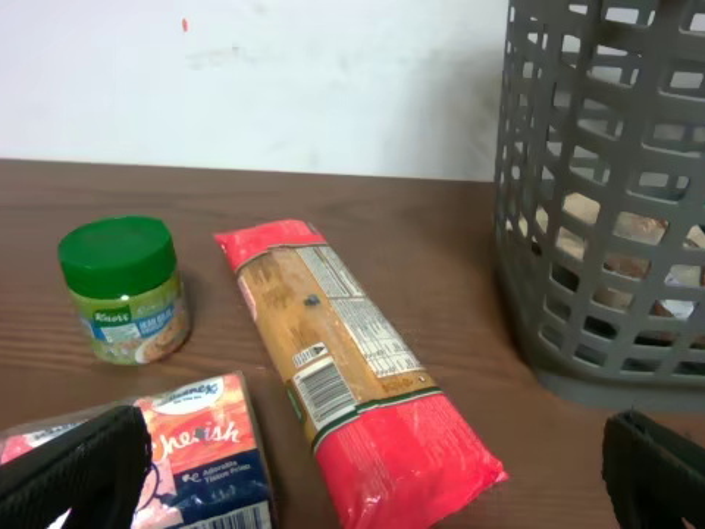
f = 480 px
**Tell me whether the container at (671, 97) is left or right of the end effector.**
right

**What distance lies between the long multicoloured tissue pack at (207, 491) and the tips of the gripper?**
around 0.14 meters

**Camera view: the red pasta packet at (404, 457) left or right of the gripper?**
right

**How far ahead of your fingertips is the red pasta packet at (404, 457), counting only the way the gripper faces?**
around 0.10 meters

**Sideways distance, fingertips to the jar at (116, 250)?**
left 0.16 meters

